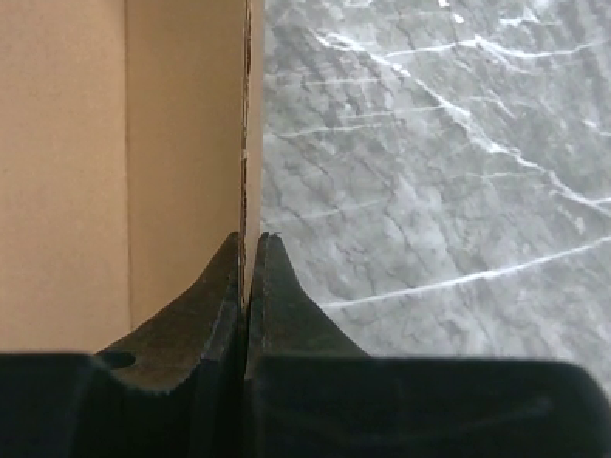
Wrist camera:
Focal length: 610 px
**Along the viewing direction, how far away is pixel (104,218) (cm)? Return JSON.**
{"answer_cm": 21.9}

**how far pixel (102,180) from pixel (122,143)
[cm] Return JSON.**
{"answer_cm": 1.5}

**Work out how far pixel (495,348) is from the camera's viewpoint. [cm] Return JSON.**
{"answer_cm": 30.1}

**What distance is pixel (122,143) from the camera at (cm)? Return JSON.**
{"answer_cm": 21.6}

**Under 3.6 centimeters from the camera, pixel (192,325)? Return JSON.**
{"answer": false}

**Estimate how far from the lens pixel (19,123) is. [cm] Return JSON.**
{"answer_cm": 20.2}

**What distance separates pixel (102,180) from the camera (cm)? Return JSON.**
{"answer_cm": 21.6}

